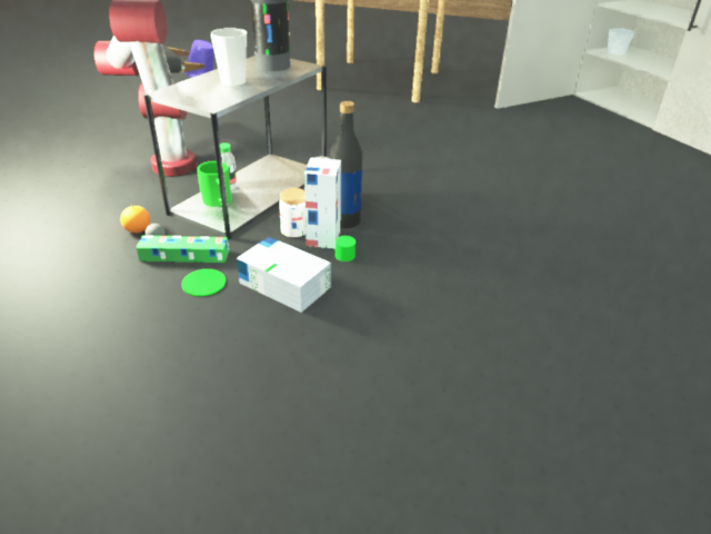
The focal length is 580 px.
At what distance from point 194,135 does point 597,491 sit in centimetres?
153.7

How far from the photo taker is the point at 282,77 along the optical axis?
1397mm

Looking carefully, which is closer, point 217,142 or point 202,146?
point 217,142

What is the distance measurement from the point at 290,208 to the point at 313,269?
0.225 meters

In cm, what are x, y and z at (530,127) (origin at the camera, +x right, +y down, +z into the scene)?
(60.3, -48.1, 198.9)

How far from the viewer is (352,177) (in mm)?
1345

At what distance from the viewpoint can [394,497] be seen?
2.723 ft

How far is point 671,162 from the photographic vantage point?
1.782 meters

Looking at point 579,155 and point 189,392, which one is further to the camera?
point 579,155

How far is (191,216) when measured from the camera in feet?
4.682

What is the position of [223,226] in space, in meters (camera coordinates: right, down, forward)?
(-0.318, -0.098, 1.393)

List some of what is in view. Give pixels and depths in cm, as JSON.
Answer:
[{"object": "cylinder", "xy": [344, 248], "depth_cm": 128.8}, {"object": "box", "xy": [322, 201], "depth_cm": 128.0}, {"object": "cup", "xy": [201, 57], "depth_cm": 185.0}, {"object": "bottle", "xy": [349, 168], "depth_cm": 132.9}]

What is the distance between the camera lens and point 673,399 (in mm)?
995

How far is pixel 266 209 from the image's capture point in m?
1.468

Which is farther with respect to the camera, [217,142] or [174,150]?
[174,150]

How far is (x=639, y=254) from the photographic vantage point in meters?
1.362

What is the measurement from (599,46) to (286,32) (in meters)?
1.383

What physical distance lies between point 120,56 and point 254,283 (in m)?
0.813
